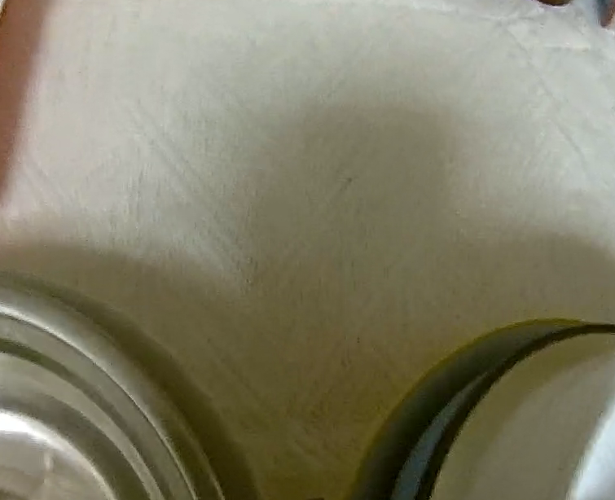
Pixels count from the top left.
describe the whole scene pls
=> The camera is looking at a pale, off-white surface with faint scratch-like lines and soft shadows across it. Two round items are cut off by the bottom of the frame, a silvery metal one on the left and one with a dark rim and yellowish edge on the right. There's a blurry brownish strip at the upper left and a bit of something dark at the top right corner.
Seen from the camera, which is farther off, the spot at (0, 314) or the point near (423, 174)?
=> point near (423, 174)
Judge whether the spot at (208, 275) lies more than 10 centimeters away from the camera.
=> yes
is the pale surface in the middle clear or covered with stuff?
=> It's clear, with just shadows and scratch-like marks on it.
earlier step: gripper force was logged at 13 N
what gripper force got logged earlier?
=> It was logged at 13 N.
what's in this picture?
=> A close, slightly blurry view of a pale, scratched surface with a shiny round metal item at the lower left and another round item with a dark rim at the lower right.
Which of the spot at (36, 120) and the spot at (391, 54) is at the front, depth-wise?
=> spot at (36, 120)
